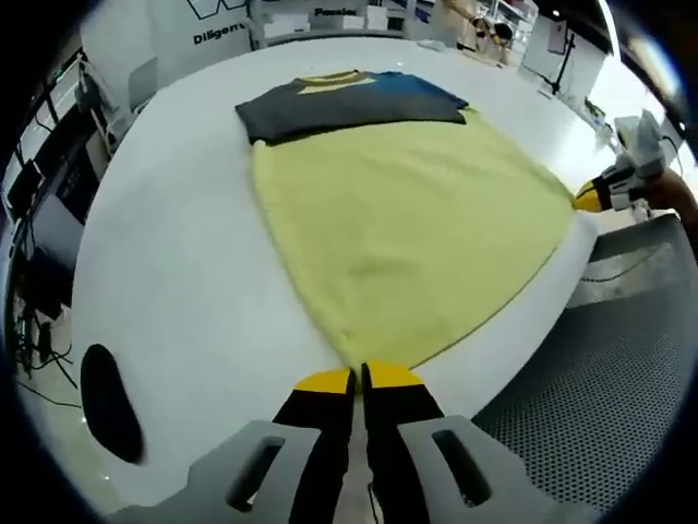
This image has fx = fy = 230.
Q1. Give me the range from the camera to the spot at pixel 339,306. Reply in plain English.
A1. The spot at pixel 339,306 lies at roughly 0.138 m from the camera.

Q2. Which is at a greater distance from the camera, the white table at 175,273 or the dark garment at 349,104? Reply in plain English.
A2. Between the dark garment at 349,104 and the white table at 175,273, the one that lies farther from the camera is the dark garment.

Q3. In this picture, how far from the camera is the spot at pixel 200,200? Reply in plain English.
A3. The photo places the spot at pixel 200,200 at a depth of 0.175 m.

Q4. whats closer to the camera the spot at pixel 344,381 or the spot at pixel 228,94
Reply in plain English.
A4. Between the spot at pixel 344,381 and the spot at pixel 228,94, the one more in the foreground is the spot at pixel 344,381.

